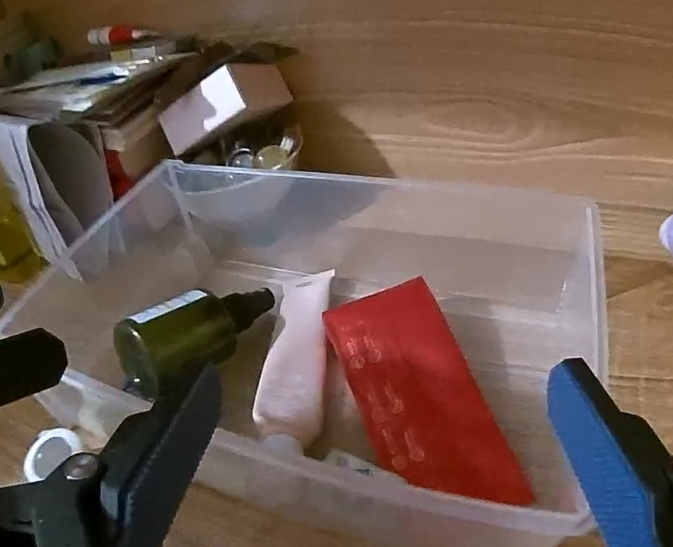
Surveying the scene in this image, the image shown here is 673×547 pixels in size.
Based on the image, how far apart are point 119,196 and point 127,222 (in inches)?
3.65

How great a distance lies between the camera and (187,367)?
0.23 meters

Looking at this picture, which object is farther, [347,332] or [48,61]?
[48,61]

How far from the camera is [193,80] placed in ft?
1.00

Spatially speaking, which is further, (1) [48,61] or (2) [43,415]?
(1) [48,61]

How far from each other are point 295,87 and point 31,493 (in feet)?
1.13

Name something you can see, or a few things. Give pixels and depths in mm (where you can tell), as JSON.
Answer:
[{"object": "red packet", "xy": [423, 388], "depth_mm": 218}, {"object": "dark green bottle", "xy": [184, 340], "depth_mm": 228}, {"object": "white tube", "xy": [295, 364], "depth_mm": 245}, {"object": "clear plastic bin", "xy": [582, 269]}]

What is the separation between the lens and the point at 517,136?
322 millimetres

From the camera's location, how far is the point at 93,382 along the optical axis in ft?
0.56

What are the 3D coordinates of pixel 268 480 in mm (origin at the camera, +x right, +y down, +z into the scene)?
(-26, 74, 165)

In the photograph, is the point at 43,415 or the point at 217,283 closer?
the point at 43,415

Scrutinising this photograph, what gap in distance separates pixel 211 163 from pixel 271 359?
0.16 meters

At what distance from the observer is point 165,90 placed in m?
0.30

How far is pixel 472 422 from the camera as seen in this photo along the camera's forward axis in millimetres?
206

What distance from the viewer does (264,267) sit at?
0.33 metres

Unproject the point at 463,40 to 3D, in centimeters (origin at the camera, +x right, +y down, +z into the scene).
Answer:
(8.2, -15.4, 29.2)

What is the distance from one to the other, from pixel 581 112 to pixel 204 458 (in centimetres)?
30.5

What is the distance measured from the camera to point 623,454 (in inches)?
2.86
